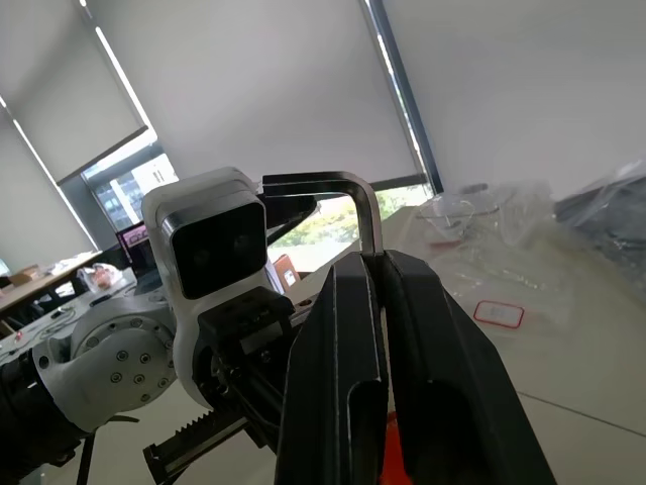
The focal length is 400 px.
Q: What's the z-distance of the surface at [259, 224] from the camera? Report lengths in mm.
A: Around 174 millimeters.
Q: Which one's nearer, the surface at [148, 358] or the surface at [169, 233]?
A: The surface at [169, 233].
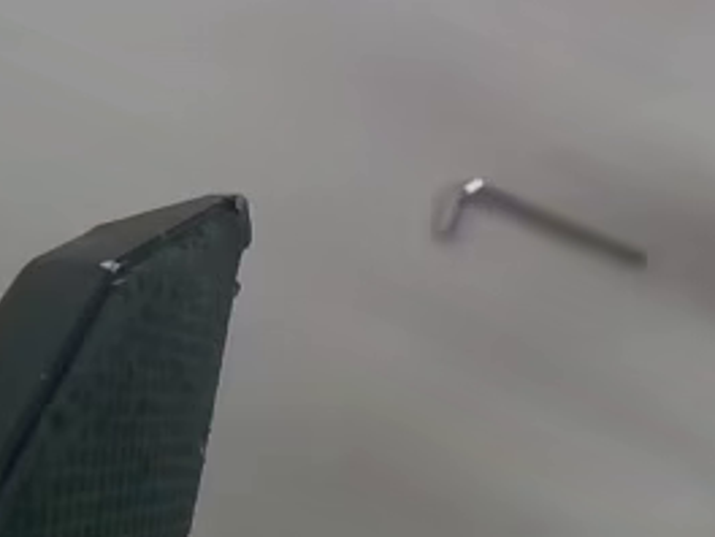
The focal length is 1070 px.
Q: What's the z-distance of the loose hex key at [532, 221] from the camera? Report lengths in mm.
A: Around 319 millimeters.
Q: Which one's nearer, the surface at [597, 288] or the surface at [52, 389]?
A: The surface at [52, 389].
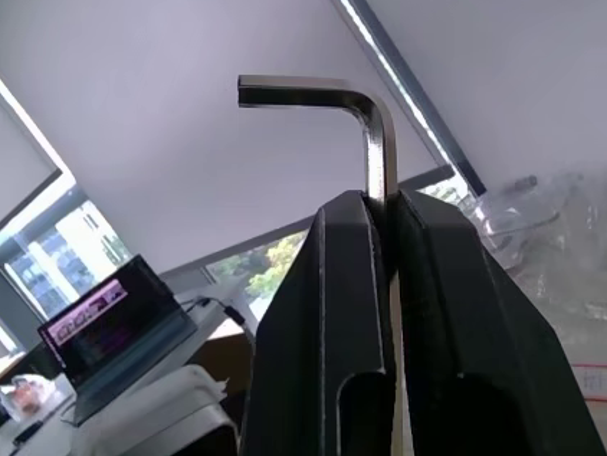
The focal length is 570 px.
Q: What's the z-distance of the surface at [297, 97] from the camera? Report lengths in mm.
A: Around 107 millimeters.
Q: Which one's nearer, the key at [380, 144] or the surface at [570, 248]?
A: The key at [380, 144].
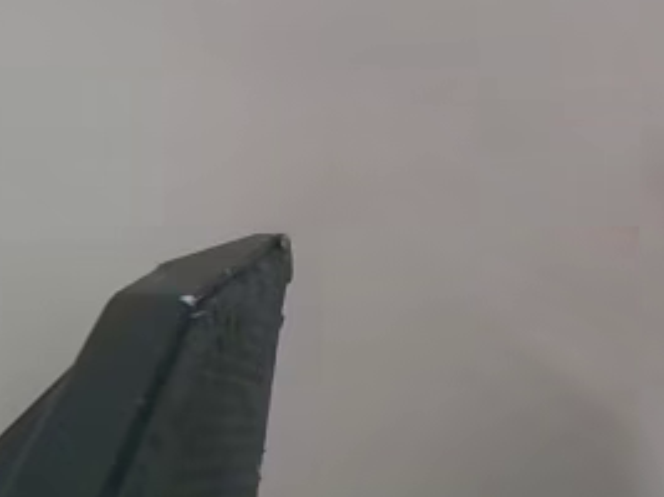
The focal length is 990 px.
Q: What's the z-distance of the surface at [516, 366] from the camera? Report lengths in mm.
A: Around 123 millimeters.
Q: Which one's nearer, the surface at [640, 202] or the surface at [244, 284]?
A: The surface at [244, 284].
